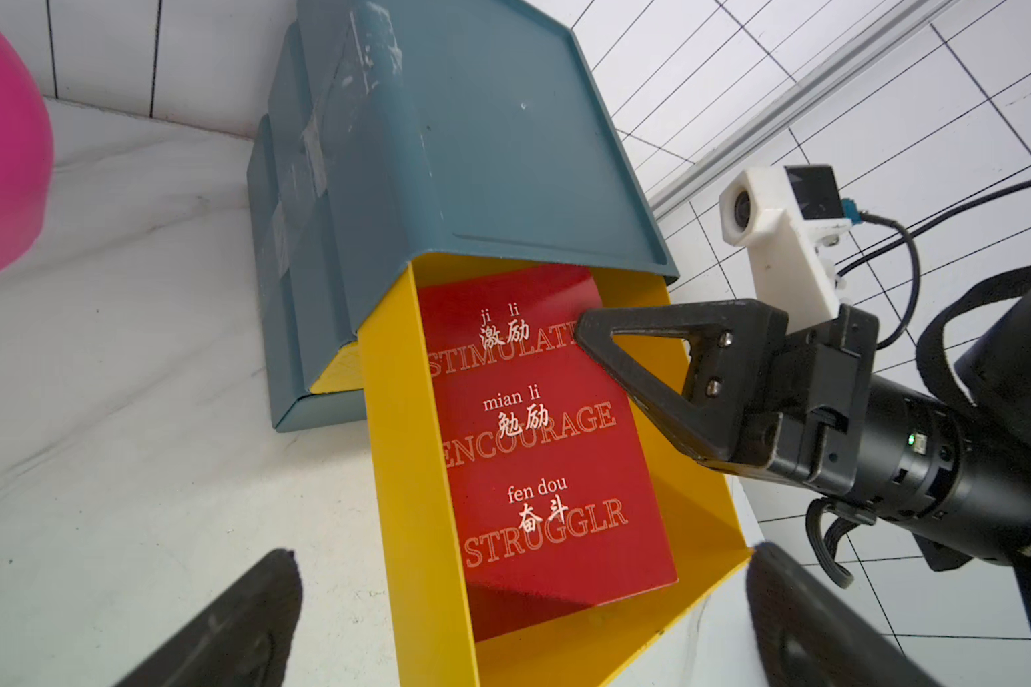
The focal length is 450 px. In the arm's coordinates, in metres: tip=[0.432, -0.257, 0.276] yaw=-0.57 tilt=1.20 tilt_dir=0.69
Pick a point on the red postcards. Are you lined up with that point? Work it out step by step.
Red postcards: pixel (535, 433)
Going straight down, the gripper lands at: (238, 620)
Gap right in the picture ≈ 0.062 m
Gap up in the picture ≈ 0.060 m
Picture right, in the arm's axes = (cos(yaw), sin(yaw)) = (cos(-0.57), sin(-0.57)) = (0.842, -0.540)
Picture up, in the arm's axes = (-sin(yaw), cos(yaw)) = (0.540, 0.842)
Move = gap right × picture right + gap up × picture up = 0.062 × (0.842, -0.540) + 0.060 × (0.540, 0.842) = (0.085, 0.017) m
New position = tip + move = (0.432, -0.257) + (0.085, 0.017) = (0.517, -0.240) m
Length of the move = √(0.085² + 0.017²) = 0.087 m
Lined up (within 0.02 m)? 0.087 ≥ 0.02, so no
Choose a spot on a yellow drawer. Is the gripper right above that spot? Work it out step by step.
Yellow drawer: pixel (403, 461)
Going straight down, the gripper lands at: (238, 620)
Gap right in the picture ≈ 0.007 m
Gap up in the picture ≈ 0.040 m
Picture right, in the arm's axes = (cos(yaw), sin(yaw)) = (cos(-0.57), sin(-0.57)) = (0.842, -0.540)
Picture up, in the arm's axes = (-sin(yaw), cos(yaw)) = (0.540, 0.842)
Move = gap right × picture right + gap up × picture up = 0.007 × (0.842, -0.540) + 0.040 × (0.540, 0.842) = (0.027, 0.030) m
New position = tip + move = (0.432, -0.257) + (0.027, 0.030) = (0.459, -0.227) m
Length of the move = √(0.027² + 0.030²) = 0.040 m
Lined up (within 0.02 m)? 0.040 ≥ 0.02, so no
